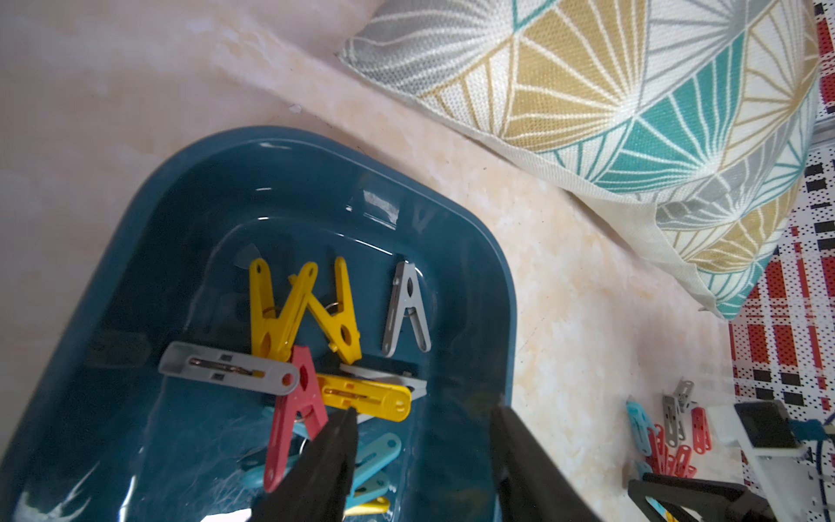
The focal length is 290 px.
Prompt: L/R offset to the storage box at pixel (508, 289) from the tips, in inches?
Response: right 1.9 in

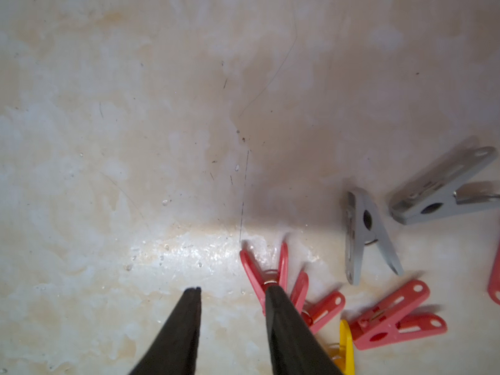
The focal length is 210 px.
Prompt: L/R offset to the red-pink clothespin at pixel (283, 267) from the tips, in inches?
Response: right 1.2 in

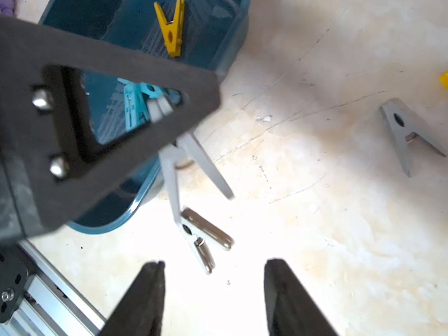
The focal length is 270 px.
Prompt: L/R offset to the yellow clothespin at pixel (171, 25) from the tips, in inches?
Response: left 1.7 in

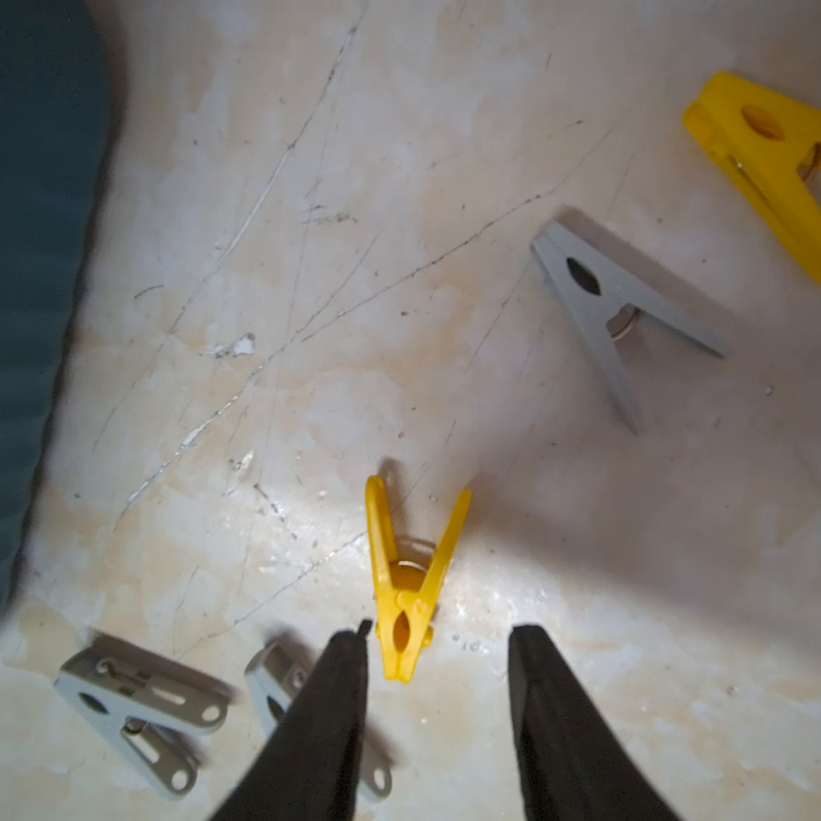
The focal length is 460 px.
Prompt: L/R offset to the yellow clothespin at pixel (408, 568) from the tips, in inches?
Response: left 0.5 in

